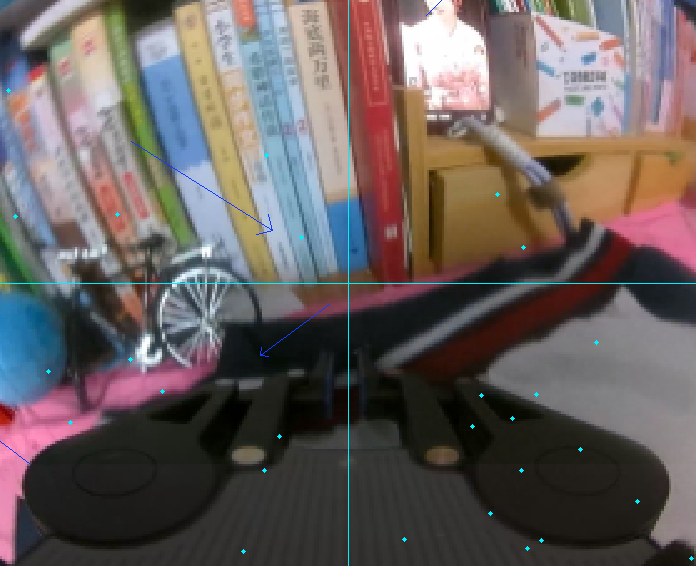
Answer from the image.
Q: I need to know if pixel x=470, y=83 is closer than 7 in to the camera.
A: no
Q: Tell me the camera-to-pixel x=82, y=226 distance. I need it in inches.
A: 7.7
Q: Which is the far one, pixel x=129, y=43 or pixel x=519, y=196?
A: pixel x=519, y=196
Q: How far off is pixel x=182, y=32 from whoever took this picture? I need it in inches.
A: 6.5
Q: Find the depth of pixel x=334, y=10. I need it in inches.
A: 7.0
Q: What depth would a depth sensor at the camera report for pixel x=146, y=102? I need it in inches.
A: 7.2
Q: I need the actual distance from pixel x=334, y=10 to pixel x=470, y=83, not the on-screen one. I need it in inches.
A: 5.8
